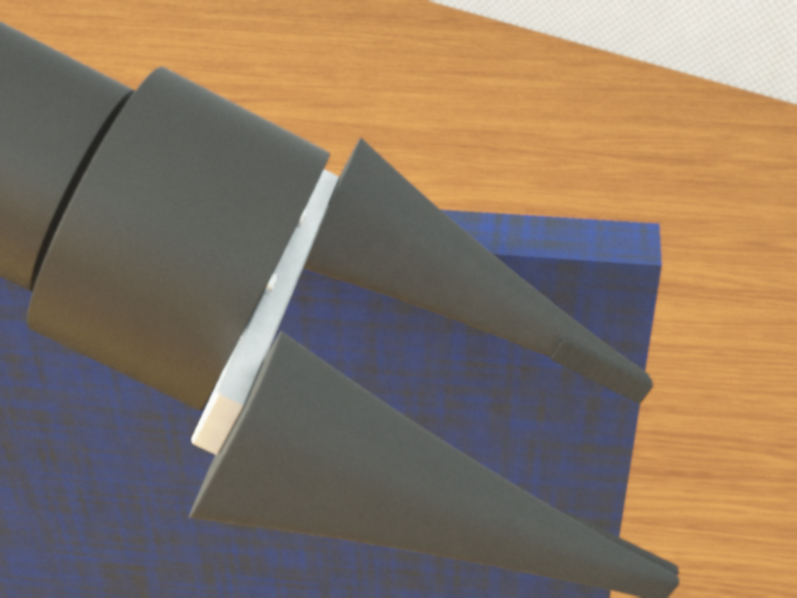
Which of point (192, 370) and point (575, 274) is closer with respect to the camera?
point (192, 370)

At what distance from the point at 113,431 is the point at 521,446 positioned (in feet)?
0.452

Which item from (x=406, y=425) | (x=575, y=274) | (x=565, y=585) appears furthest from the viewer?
(x=565, y=585)

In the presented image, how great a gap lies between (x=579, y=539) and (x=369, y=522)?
4.5 cm

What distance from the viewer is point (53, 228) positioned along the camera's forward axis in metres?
0.245

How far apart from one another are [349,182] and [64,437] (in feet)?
0.550

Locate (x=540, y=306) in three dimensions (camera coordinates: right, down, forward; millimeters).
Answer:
(37, 2, 315)

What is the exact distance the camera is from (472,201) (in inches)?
81.79

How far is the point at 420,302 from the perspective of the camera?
31.5 centimetres

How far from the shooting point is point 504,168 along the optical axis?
2.155 meters

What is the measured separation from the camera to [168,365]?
249 millimetres

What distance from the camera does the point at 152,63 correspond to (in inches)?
97.71

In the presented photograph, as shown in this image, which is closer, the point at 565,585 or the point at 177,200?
the point at 177,200

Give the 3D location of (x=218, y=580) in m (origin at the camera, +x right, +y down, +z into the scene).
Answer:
(-0.068, 0.106, 0.451)

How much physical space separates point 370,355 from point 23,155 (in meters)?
0.150

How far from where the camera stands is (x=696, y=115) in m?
2.288

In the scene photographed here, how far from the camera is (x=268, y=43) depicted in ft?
8.338

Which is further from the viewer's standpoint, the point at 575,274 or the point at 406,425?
the point at 575,274

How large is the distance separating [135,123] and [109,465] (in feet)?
0.674

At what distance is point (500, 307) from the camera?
1.024ft

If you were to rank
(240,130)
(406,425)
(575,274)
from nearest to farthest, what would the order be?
(406,425) < (240,130) < (575,274)

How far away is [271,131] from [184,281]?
4.1 centimetres

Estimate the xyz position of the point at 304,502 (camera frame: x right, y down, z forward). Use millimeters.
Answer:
(-17, 37, 220)
